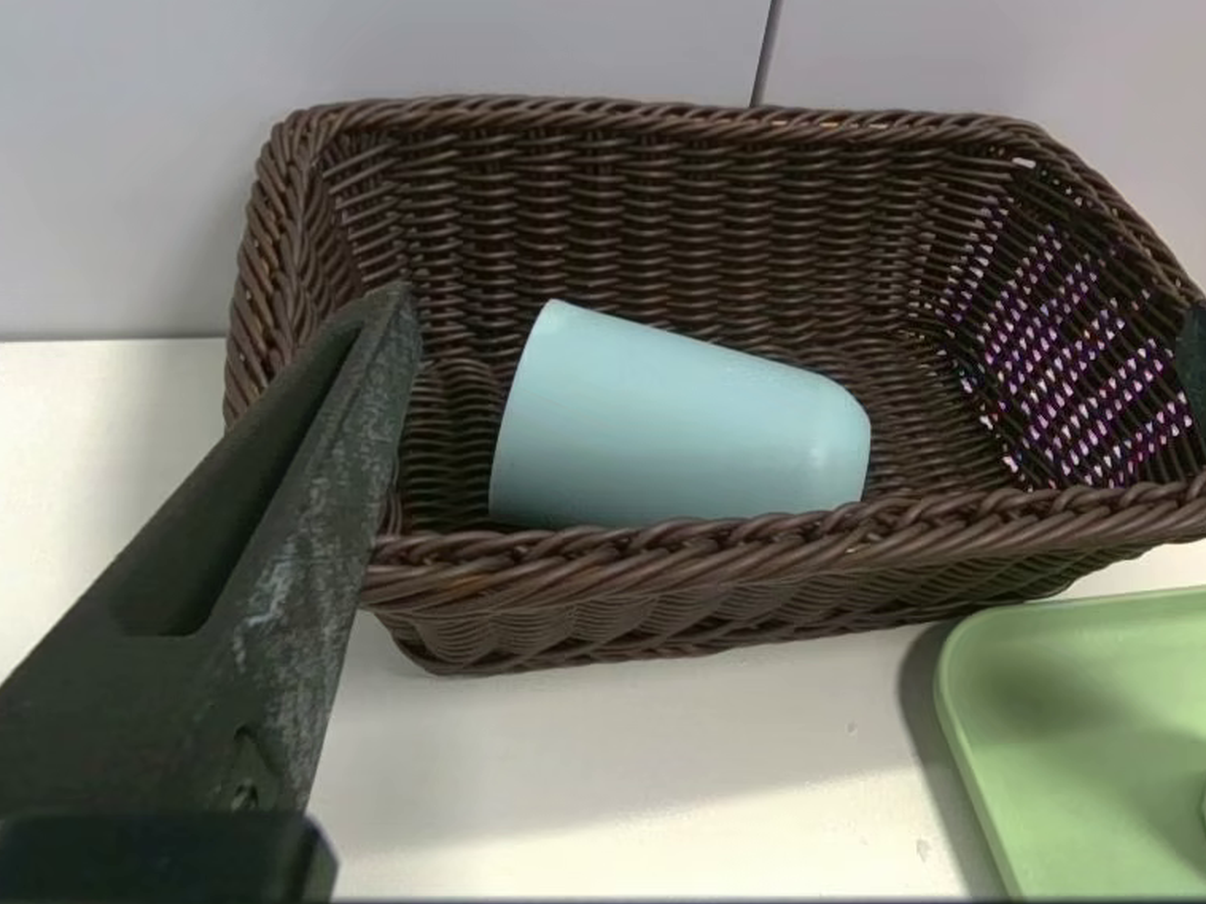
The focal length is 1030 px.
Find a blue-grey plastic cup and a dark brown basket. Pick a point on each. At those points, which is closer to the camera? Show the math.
Blue-grey plastic cup: at (657, 430), depth ≈ 28.9 cm
Dark brown basket: at (904, 250), depth ≈ 42.9 cm
Compare the depths: 28.9 < 42.9
Closer: blue-grey plastic cup
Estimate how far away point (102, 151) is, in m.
0.342
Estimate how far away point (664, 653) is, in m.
0.320
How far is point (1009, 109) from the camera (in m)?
0.410
